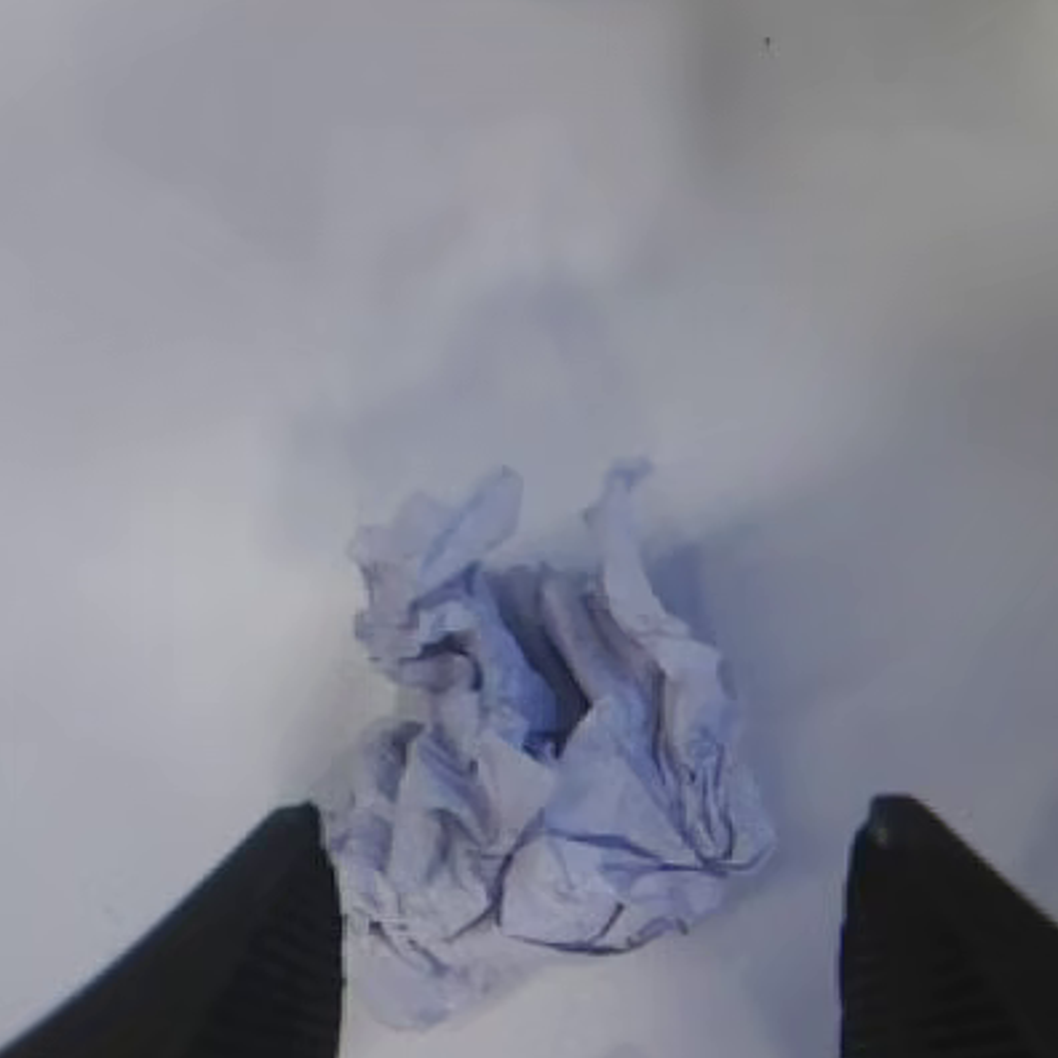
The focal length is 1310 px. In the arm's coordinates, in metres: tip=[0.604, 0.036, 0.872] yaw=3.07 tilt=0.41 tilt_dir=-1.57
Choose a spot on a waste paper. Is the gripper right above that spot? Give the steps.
Waste paper: at (538, 749)
Spot straight below the gripper: (584, 762)
Error right in the image ≈ -0.006 m
Error up in the image ≈ 0.002 m
Image right, in the arm's axes = (cos(yaw), sin(yaw)) = (cos(3.07), sin(3.07)) = (-0.997, 0.072)
Image up, in the arm's axes = (-sin(yaw), cos(yaw)) = (-0.072, -0.997)
Move = error right × image right + error up × image up = -0.006 × (-0.997, 0.072) + 0.002 × (-0.072, -0.997) = (0.006, -0.002) m
Target = tip + move = (0.604, 0.036) + (0.006, -0.002) = (0.610, 0.034) m
Length of the move = √(0.006² + (-0.002)²) = 0.006 m
Lined up (within 0.02 m)? 0.006 < 0.02, so yes
